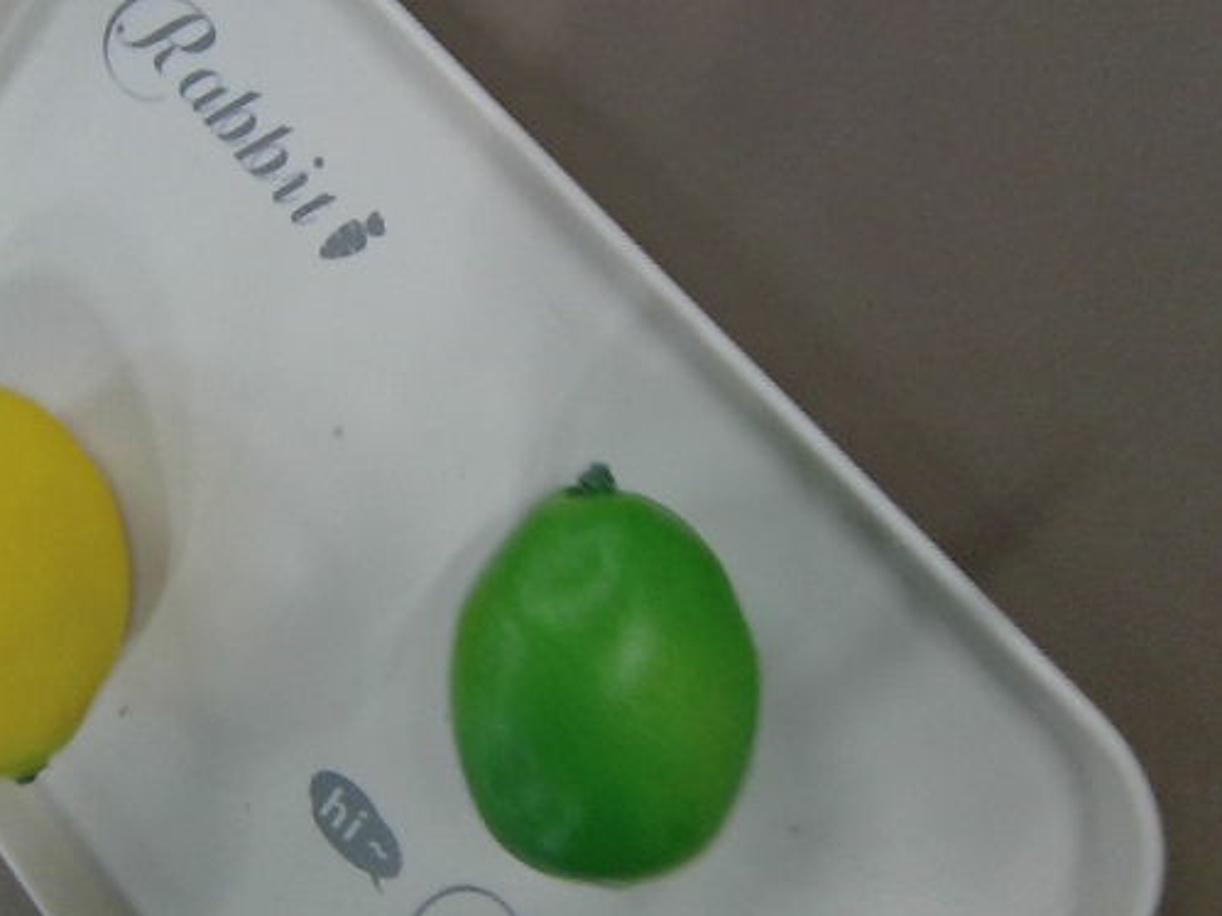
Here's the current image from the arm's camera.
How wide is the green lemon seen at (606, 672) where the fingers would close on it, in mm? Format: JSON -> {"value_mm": 55}
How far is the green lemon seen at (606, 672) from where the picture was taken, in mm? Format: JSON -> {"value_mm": 182}
